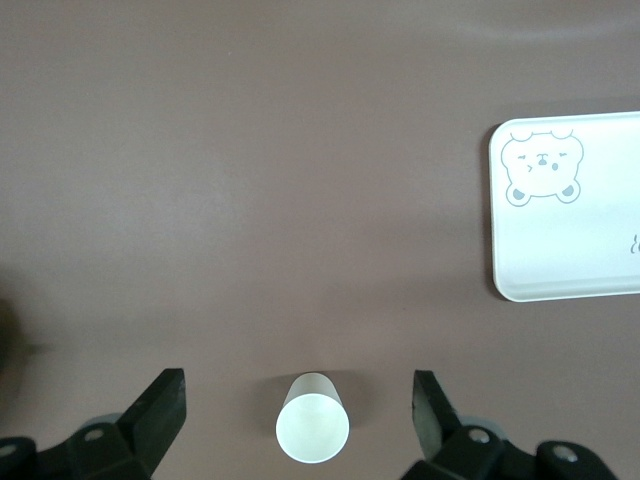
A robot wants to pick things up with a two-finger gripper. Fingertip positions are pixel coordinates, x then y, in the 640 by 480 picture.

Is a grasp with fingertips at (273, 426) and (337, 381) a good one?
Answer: Yes

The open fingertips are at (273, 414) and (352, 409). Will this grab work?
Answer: Yes

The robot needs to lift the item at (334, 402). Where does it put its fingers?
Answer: [[272, 411], [351, 412]]

